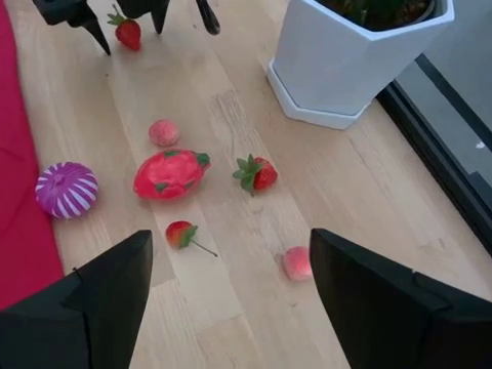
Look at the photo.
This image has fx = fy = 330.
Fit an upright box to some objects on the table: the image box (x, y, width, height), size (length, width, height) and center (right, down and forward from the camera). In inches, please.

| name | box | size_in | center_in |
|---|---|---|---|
| purple striped ball | [36, 162, 62, 56] | [2.0, 1.9, 1.6] | [-6.5, 0.4, 11.6] |
| red dragon fruit toy | [134, 149, 76, 51] | [2.7, 1.7, 1.7] | [-2.8, -0.1, 12.5] |
| white pot saucer | [266, 58, 103, 71] | [4.7, 1.9, 0.9] | [2.6, -3.6, 15.6] |

